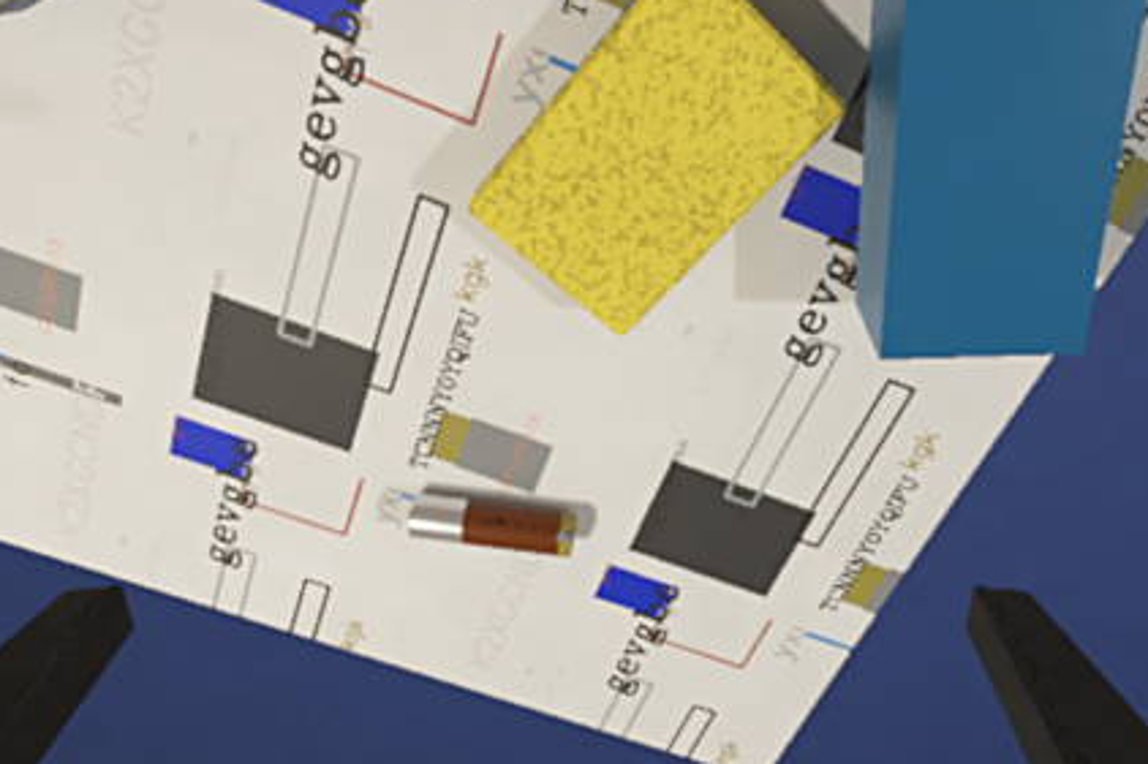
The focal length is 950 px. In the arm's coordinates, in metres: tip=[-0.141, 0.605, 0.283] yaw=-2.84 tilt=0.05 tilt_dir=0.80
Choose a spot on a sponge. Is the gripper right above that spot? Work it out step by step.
Sponge: pixel (656, 142)
Where the gripper would land: (631, 175)
Offset right in the image ≈ 0.008 m
Offset up in the image ≈ 0.010 m
Image right, in the arm's axes = (cos(yaw), sin(yaw)) = (cos(-2.84), sin(-2.84)) = (-0.955, -0.297)
Image up, in the arm's axes = (-sin(yaw), cos(yaw)) = (0.297, -0.955)
Move = offset right × image right + offset up × image up = 0.008 × (-0.955, -0.297) + 0.010 × (0.297, -0.955) = (-0.005, -0.012) m
Target = tip + move = (-0.141, 0.605) + (-0.005, -0.012) = (-0.146, 0.593) m
Distance to move = √((-0.005)² + (-0.012)²) = 0.013 m
Lined up (within 0.02 m)? 0.013 < 0.02, so yes
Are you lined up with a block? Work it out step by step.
Block: pixel (994, 131)
Where the gripper would land: (631, 175)
Offset right in the image ≈ 0.102 m
Offset up in the image ≈ 0.019 m
Image right, in the arm's axes = (cos(yaw), sin(yaw)) = (cos(-2.84), sin(-2.84)) = (-0.955, -0.297)
Image up, in the arm's axes = (-sin(yaw), cos(yaw)) = (0.297, -0.955)
Move = offset right × image right + offset up × image up = 0.102 × (-0.955, -0.297) + 0.019 × (0.297, -0.955) = (-0.092, -0.048) m
Target = tip + move = (-0.141, 0.605) + (-0.092, -0.048) = (-0.233, 0.557) m
Distance to move = √((-0.092)² + (-0.048)²) = 0.104 m
Lined up (within 0.02 m)? 0.104 ≥ 0.02, so no
